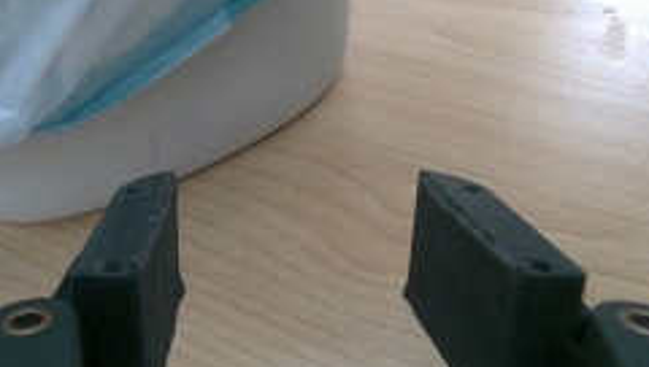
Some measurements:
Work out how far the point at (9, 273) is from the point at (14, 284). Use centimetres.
0.5 cm.
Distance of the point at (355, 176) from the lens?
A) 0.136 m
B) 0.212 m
B
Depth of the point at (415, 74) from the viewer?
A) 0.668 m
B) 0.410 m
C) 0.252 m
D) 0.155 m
C
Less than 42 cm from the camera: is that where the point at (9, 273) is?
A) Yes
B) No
A
